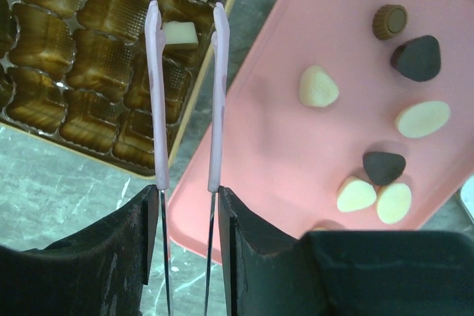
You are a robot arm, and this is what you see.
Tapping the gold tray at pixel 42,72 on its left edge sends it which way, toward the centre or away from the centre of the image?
Toward the centre.
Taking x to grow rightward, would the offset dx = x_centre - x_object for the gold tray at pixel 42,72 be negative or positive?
Positive.
